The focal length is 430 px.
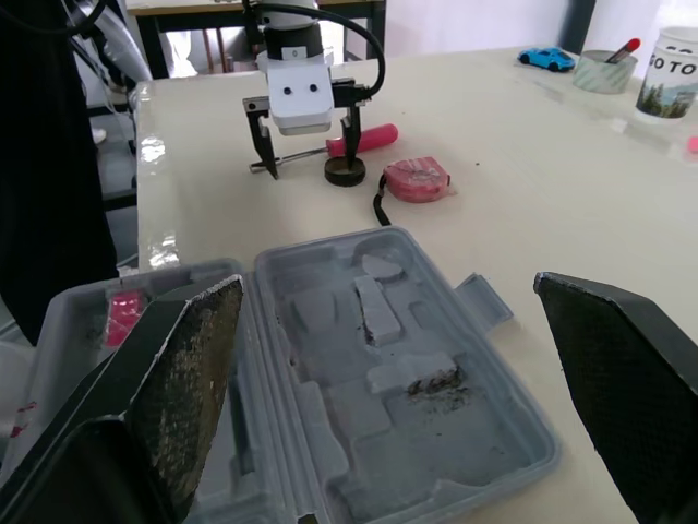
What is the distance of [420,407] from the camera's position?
0.230 metres

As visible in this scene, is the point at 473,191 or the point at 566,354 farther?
the point at 473,191

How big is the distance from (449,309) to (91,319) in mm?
234

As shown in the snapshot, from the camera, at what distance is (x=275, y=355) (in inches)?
9.59

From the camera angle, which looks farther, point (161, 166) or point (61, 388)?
point (161, 166)

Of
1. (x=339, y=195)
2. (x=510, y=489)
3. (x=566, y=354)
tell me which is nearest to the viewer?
(x=566, y=354)

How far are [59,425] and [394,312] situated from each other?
0.763 ft

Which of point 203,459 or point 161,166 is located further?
point 161,166

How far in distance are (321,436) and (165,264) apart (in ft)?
0.650

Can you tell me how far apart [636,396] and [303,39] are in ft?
1.099

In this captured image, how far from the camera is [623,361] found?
0.070 meters

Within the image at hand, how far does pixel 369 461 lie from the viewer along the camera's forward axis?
20.7cm

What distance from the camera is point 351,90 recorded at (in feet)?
1.152

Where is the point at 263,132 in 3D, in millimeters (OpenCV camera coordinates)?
(-81, -120, 394)

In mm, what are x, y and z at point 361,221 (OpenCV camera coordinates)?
(9, -37, 382)

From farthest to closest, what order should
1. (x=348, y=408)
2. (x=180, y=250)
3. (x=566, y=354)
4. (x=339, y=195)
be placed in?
(x=339, y=195) → (x=180, y=250) → (x=348, y=408) → (x=566, y=354)

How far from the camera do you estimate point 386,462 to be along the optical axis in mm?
207

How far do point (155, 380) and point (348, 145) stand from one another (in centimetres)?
37.5

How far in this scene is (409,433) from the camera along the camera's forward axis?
0.719 feet

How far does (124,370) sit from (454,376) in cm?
20.9

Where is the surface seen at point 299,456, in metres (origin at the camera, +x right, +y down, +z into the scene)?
(-0.024, 0.090, 0.200)

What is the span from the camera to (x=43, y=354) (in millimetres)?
243

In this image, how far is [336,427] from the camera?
219 mm
